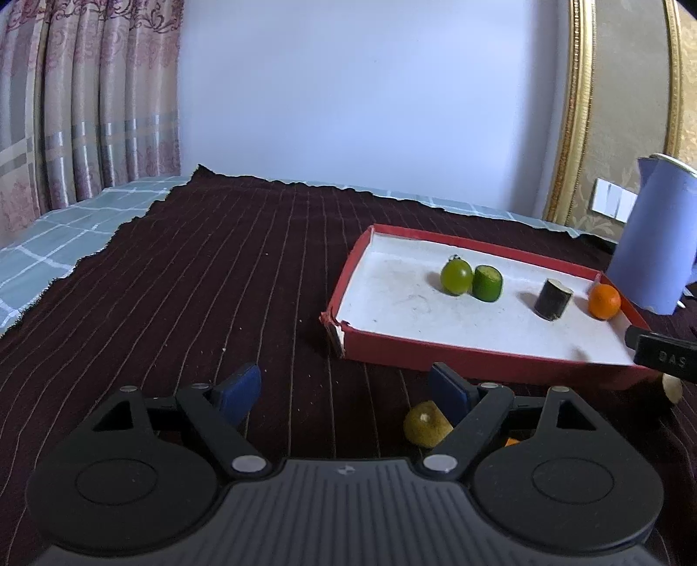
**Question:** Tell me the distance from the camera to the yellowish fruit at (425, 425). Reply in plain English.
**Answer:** 15.9cm, roughly.

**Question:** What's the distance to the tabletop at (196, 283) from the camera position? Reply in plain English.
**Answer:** It's roughly 28.8cm from the lens.

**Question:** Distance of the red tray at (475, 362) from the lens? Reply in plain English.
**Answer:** Somewhere near 20.1cm.

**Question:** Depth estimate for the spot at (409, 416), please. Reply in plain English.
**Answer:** 16.5cm or so.

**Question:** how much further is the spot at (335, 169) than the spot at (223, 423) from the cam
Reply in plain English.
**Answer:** by 84.6cm

